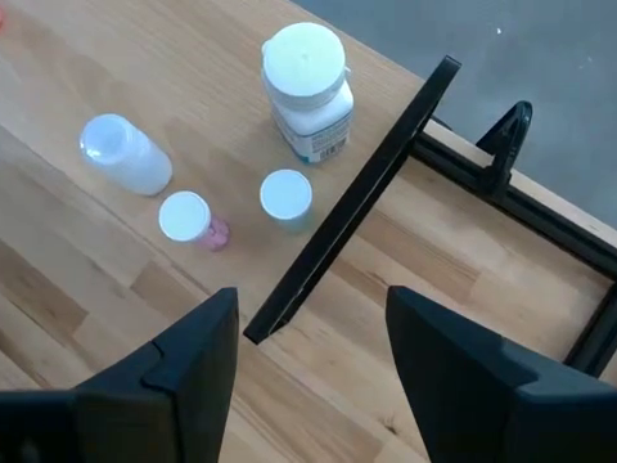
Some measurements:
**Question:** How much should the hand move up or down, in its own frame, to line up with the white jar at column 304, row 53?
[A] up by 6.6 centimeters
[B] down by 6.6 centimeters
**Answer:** A

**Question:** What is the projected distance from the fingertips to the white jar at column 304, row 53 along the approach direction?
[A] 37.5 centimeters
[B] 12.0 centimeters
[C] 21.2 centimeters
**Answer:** B

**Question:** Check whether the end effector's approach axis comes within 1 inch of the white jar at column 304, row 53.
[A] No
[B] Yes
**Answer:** A

